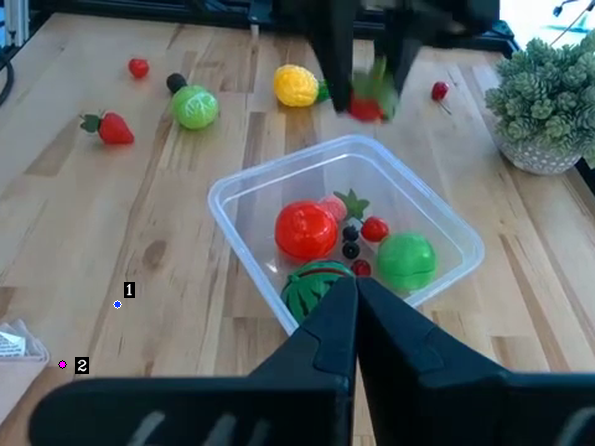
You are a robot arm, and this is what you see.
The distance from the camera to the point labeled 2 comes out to 0.30 metres.
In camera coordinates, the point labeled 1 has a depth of 0.33 metres.
